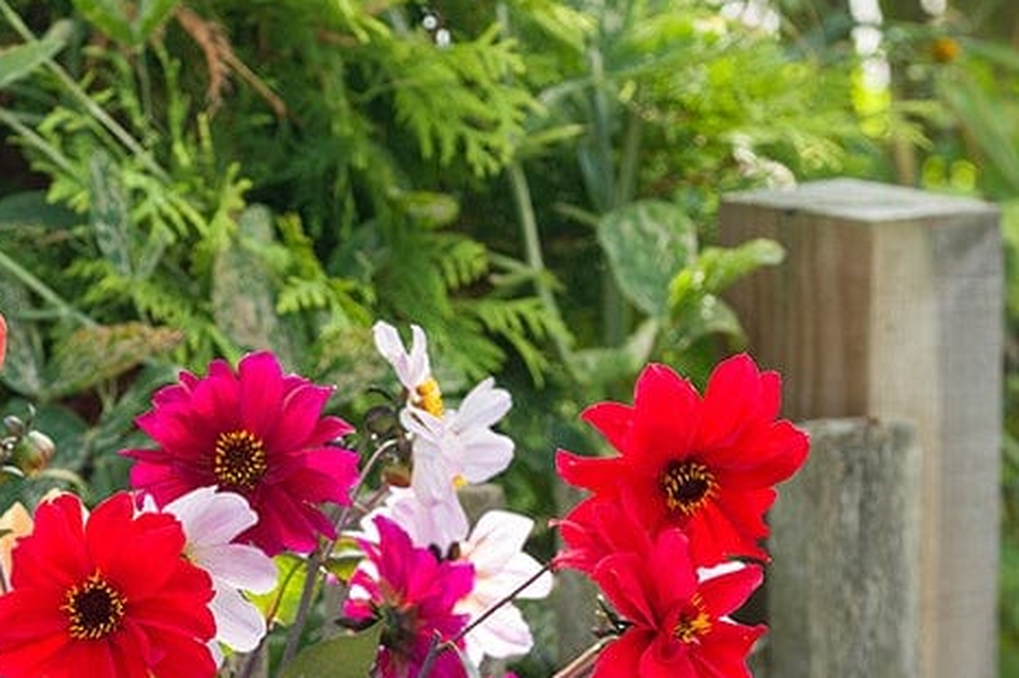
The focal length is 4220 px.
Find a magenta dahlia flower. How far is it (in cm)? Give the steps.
Position in the image: (250, 449)
Opposite edges: (147, 410), (350, 491)
Apparent size = √((350 − 147)² + (491 − 410)²) = 219 px
Real size ≈ 8.9 cm
Distance from the camera = focal length × real size ÷ apparent size = 4220 × 8.9 ÷ 219 = 171.5 cm
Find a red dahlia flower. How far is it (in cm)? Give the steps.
Position in the image: (696, 458)
Opposite edges: (558, 453), (803, 460)
Apparent size = √((803 − 558)² + (460 − 453)²) = 245 px
Real size ≈ 9.9 cm
Distance from the camera = focal length × real size ÷ apparent size = 4220 × 9.9 ÷ 245 = 170.5 cm
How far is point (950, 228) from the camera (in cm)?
258.3
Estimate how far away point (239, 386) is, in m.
1.72
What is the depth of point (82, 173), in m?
2.19
